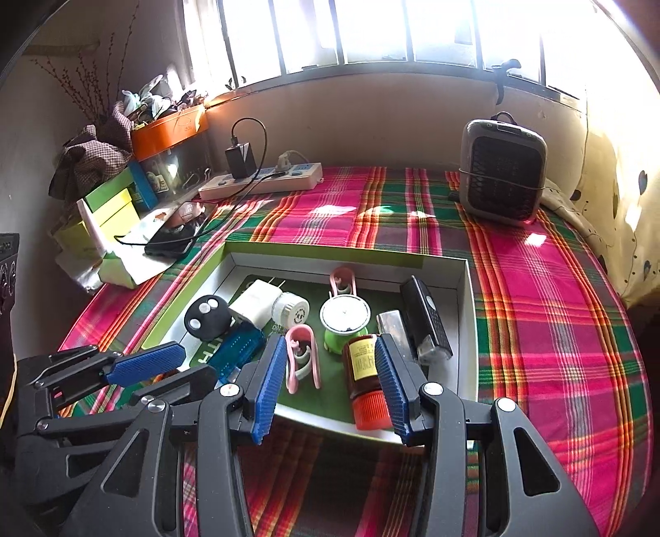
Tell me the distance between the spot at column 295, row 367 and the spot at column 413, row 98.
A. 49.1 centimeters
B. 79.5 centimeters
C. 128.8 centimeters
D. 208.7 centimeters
A. 49.1 centimeters

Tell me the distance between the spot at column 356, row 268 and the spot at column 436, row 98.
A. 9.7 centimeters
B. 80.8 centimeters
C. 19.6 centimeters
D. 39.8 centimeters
D. 39.8 centimeters

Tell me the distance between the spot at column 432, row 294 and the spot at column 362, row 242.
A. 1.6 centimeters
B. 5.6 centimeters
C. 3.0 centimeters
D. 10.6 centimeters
D. 10.6 centimeters

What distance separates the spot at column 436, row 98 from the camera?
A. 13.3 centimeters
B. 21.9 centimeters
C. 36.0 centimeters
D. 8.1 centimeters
C. 36.0 centimeters

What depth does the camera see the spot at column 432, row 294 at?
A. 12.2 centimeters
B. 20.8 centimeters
B. 20.8 centimeters

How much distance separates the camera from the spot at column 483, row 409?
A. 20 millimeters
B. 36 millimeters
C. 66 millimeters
C. 66 millimeters

